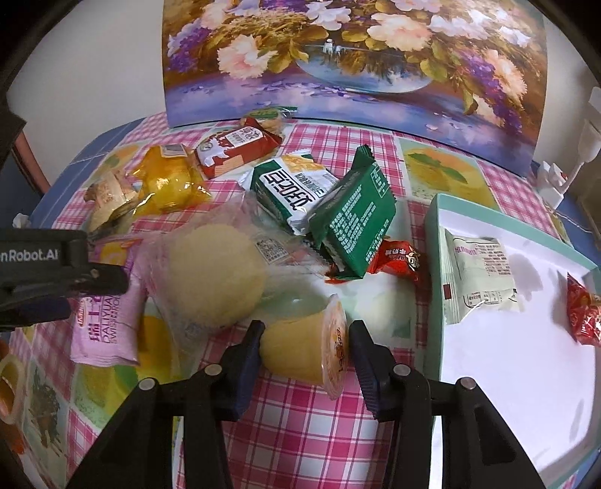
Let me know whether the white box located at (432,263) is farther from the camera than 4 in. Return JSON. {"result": true}
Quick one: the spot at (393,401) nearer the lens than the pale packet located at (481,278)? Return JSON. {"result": true}
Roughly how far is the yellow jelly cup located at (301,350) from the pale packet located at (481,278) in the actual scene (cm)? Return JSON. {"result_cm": 11.9}
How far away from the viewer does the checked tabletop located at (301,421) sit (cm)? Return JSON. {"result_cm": 10.2}
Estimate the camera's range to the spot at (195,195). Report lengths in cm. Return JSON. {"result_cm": 17.7}
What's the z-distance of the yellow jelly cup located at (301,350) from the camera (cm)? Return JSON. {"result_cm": 9.1}
